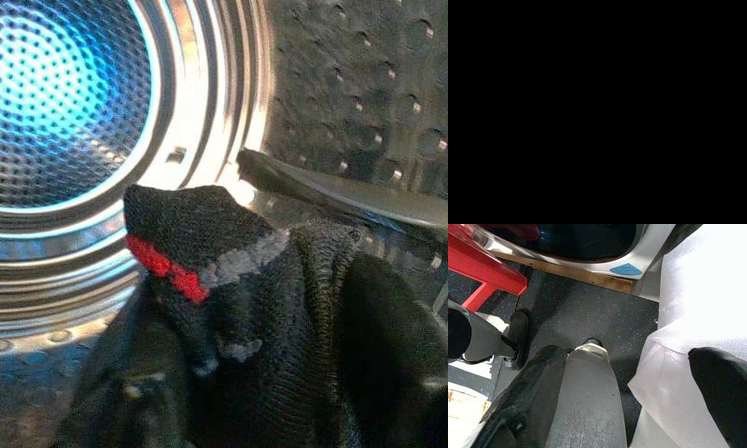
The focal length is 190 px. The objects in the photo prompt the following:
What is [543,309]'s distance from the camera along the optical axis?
0.607m

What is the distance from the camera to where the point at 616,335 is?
597mm

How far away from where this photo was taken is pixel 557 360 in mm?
85

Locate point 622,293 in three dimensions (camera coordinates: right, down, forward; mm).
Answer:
(76, -126, 595)

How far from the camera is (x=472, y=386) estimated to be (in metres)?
0.632

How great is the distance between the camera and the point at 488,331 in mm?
369

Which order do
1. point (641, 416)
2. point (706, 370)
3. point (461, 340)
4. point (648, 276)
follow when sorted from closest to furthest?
point (706, 370)
point (461, 340)
point (641, 416)
point (648, 276)

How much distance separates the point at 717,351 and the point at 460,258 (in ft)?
1.549

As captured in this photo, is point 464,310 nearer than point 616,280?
Yes

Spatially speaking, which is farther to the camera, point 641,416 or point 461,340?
point 641,416

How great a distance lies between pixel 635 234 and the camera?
0.324 meters

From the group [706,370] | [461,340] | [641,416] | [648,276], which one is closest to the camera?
[706,370]

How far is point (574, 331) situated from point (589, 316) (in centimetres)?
6.7

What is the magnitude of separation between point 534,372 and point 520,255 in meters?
0.688

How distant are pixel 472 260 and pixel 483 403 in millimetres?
468

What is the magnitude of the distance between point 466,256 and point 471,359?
22.0cm

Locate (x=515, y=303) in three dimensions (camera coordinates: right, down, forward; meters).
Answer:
(-0.268, -0.100, 0.614)

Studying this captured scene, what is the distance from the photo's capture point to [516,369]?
0.601 m

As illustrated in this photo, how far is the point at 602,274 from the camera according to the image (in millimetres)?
641

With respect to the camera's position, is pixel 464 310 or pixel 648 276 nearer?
pixel 464 310

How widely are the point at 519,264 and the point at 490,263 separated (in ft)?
0.565

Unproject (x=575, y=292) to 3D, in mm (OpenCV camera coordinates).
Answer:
(-71, -131, 602)

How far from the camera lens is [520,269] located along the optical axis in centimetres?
61.2
